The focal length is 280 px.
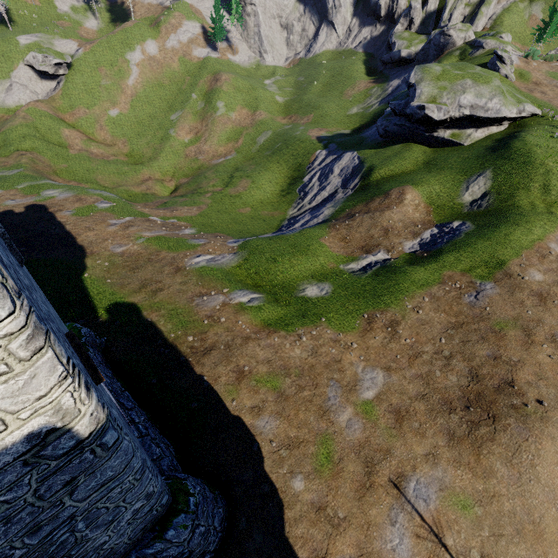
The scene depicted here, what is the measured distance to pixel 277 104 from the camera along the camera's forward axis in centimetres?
5981

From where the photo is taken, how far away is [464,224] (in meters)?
23.7

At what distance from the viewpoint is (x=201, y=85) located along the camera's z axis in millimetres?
58562

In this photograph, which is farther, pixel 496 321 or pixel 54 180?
pixel 54 180

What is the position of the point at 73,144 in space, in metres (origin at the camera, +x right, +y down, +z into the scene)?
(-34.84, -22.86, 47.34)

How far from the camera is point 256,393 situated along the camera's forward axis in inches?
568

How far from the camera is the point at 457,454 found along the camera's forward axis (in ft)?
42.2

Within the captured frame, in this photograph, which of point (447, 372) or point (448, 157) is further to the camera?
point (448, 157)

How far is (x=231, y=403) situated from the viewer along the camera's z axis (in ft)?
45.7

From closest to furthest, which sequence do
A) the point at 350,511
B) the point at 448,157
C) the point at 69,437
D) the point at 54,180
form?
1. the point at 69,437
2. the point at 350,511
3. the point at 448,157
4. the point at 54,180

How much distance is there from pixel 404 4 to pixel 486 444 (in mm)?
81157

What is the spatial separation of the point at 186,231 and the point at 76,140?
35.4 metres

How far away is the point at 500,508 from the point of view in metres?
11.7

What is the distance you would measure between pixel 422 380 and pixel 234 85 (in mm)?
64959

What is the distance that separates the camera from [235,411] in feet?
44.8

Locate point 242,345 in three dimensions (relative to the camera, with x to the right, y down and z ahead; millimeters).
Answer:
(-2148, 3959, 16562)

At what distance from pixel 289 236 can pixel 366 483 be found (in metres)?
20.0

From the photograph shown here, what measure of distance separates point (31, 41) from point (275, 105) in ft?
153

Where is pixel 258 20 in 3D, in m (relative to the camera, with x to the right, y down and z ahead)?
(-4.75, -59.88, 64.62)

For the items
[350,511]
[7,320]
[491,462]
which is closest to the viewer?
[7,320]

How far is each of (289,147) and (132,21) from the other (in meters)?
48.3

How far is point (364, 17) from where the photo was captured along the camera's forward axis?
207 ft
